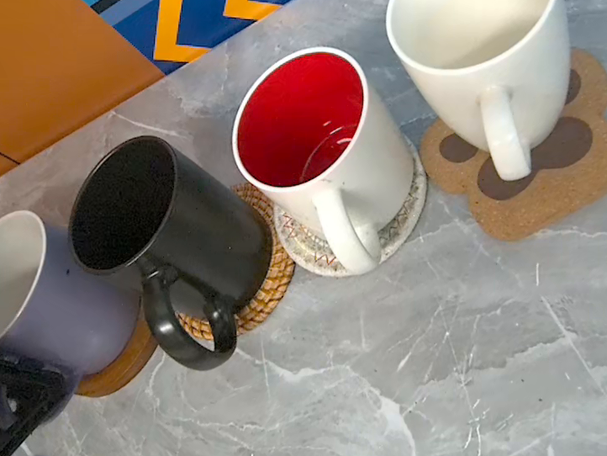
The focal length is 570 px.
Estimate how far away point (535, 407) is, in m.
0.277
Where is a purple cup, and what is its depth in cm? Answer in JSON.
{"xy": [33, 307], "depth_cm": 32.8}
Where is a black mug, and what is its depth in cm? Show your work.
Position in the image: (139, 184)
Opposite edges: (96, 166), (238, 309)
Span in pixels = √((238 - 96)² + (309 - 166)²) = 202 px
Actual span ≈ 12.0 cm
Distance = focal length · actual span / span in pixels = 570 · 12.0 / 202 = 33.9 cm
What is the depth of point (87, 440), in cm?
39.0
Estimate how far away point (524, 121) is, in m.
0.281
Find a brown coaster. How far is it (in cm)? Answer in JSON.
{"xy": [577, 163], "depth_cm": 31.4}
